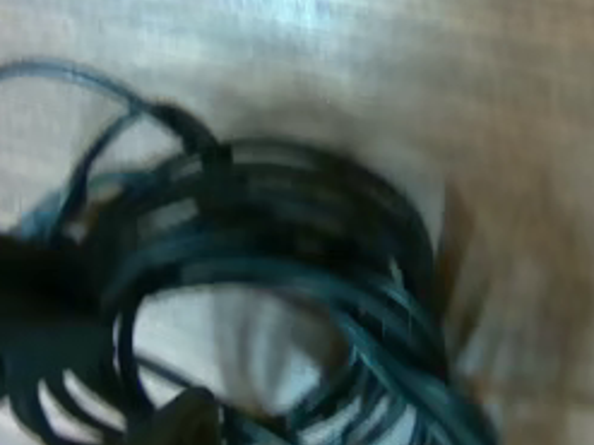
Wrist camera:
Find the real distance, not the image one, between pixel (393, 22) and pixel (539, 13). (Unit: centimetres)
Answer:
around 3.5 centimetres
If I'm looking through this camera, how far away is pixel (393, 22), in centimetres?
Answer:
around 17.7 centimetres
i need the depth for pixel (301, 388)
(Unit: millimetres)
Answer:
around 214 millimetres
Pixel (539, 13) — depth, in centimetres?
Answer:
around 15.8 centimetres
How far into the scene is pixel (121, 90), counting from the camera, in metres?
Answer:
around 0.226 metres
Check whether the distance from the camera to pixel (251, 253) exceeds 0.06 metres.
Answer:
yes
